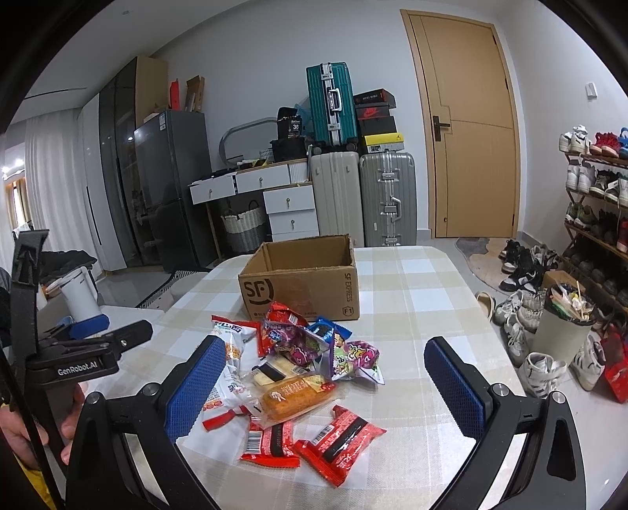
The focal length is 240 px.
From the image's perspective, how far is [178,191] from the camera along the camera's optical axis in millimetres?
1564

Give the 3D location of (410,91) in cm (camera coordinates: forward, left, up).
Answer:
(143.5, -68.0, 144.1)

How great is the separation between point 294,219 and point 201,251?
2.878ft

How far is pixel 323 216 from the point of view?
154.8 centimetres

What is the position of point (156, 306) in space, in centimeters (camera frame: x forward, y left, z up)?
(142.0, 121.8, -25.4)

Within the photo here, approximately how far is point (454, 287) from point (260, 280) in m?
0.38

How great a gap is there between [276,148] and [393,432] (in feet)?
5.39

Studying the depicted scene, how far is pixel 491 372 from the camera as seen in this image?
248mm

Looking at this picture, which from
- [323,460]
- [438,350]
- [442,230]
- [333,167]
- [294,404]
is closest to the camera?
[438,350]

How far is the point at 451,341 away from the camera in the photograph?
31.8cm

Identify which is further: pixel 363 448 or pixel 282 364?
pixel 282 364

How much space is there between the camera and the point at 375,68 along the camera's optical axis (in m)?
1.39

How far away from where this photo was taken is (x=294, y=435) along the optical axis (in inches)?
8.82

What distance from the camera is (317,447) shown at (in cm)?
18.8

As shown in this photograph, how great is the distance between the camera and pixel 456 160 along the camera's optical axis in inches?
64.00

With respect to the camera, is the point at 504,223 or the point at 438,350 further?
the point at 504,223

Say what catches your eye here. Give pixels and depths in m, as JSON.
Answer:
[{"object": "cardboard box", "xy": [300, 281], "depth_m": 0.379}]

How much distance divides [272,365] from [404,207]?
134.3cm
